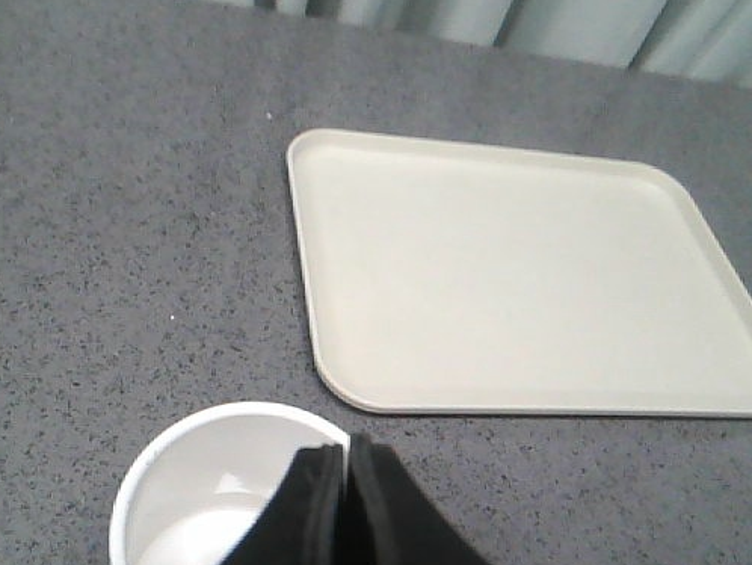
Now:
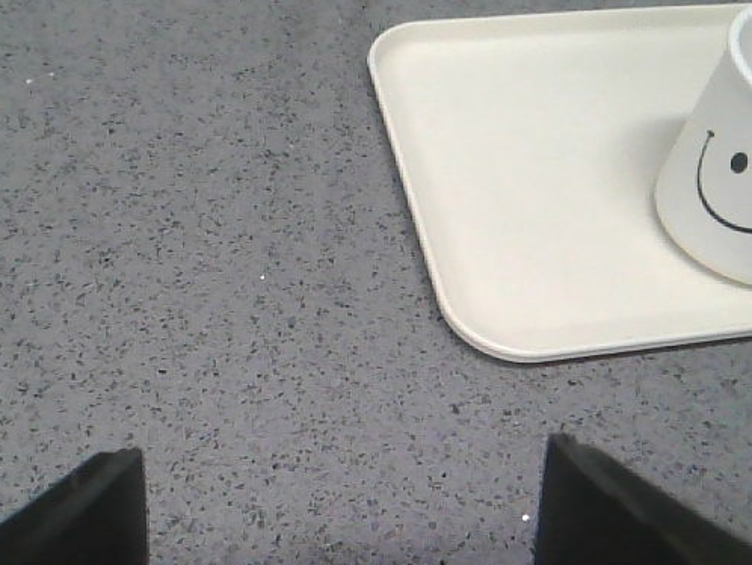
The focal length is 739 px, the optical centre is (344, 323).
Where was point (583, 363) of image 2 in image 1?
[419, 419]
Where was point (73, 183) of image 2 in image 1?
[19, 215]
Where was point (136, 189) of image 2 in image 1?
[74, 229]
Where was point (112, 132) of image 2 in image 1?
[59, 177]
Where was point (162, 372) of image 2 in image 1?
[76, 384]
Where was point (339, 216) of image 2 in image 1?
[244, 276]
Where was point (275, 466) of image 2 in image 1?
hidden
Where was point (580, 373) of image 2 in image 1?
[415, 427]
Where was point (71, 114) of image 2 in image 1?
[25, 156]
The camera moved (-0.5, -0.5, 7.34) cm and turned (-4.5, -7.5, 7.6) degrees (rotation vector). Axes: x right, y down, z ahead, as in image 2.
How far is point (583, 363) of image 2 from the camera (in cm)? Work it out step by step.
Match in image 1: (419, 419)
Lens distortion: small
With the camera's turn undone = (419, 419) rotated by (4.5, 7.5, -7.6) degrees = (526, 345)
Shift in x = 526 − 583 = -57 px
Pixels from centre = 526 − 344 = 182 px
Depth = (focal length × move right − pixels from centre × move ahead) / shift = (739 × (-0.5) − 182 × 7.34) / (-57) = (-369.5 − 1335.88) / (-57) = -1705.38 / (-57) = 29.9 cm
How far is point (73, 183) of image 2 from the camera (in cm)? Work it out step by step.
Match in image 1: (19, 215)
Lens distortion: small
With the camera's turn undone = (19, 215) rotated by (4.5, 7.5, -7.6) degrees = (111, 198)
Shift in x = 111 − 73 = 38 px
Pixels from centre = 111 − 344 = -233 px
Depth = (focal length × move right − pixels from centre × move ahead) / shift = (739 × (-0.5) − (-233) × 7.34) / 38 = (-369.5 − (-1710.22)) / 38 = 1340.72 / 38 = 35.3 cm
